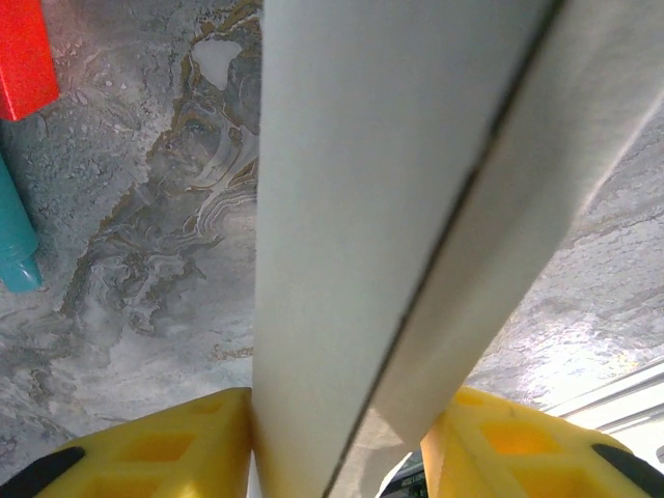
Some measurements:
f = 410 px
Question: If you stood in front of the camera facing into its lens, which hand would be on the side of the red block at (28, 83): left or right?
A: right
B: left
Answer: A

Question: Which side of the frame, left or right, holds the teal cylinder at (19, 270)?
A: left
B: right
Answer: A

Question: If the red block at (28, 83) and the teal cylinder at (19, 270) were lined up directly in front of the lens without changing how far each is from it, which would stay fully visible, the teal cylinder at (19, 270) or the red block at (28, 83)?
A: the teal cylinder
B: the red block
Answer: B

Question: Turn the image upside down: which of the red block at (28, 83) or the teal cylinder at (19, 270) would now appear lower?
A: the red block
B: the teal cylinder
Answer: A

